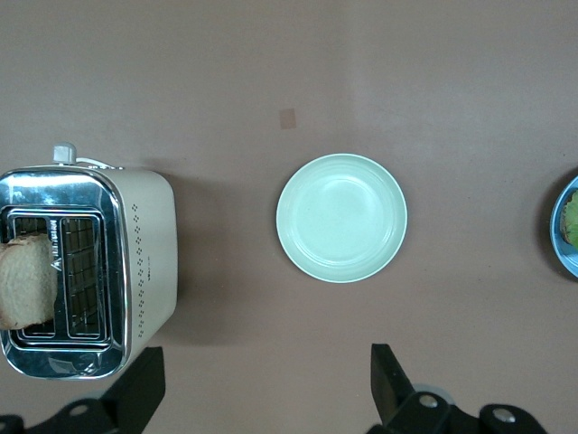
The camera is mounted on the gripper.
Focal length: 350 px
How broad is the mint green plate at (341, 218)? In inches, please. Just about 7.9 inches.
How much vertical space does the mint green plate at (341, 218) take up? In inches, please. It stands 0.8 inches high.
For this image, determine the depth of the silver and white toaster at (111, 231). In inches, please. Approximately 15.1 inches.
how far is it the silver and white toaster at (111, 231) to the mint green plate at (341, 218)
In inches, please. Looks like 12.7 inches.
